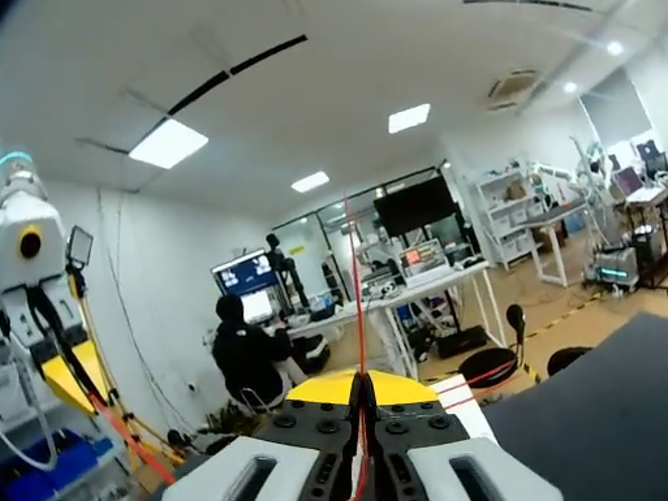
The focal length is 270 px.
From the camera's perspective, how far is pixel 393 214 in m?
2.155

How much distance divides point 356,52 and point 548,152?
4079 mm

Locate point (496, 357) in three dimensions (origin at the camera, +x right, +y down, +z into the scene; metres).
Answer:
(0.820, 0.552, 1.151)

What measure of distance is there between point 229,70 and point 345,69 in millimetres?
1006

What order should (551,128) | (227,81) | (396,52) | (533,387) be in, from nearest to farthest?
(533,387)
(227,81)
(396,52)
(551,128)

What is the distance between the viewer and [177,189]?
9.937ft

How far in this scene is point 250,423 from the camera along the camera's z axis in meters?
2.034

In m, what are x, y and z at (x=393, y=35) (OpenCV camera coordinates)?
(0.423, -1.722, 1.663)

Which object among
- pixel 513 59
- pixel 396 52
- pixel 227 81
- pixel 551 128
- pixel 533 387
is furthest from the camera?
pixel 551 128

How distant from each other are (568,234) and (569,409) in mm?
5150

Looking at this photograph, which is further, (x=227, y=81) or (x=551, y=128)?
(x=551, y=128)

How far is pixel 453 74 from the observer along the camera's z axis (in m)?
2.406

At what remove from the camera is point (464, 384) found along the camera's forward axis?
0.344m

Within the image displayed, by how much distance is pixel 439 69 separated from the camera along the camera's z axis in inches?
89.82

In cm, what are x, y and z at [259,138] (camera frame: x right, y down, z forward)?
(-82.8, -120.8, 274.6)

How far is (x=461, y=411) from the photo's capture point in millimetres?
285

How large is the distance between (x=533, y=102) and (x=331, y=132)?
11.288ft

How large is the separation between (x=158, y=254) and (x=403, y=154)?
14.163 feet

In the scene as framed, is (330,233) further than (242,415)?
Yes

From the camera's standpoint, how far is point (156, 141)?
1891 mm

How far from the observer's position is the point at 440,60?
6.903ft

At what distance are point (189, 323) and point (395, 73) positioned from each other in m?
3.433
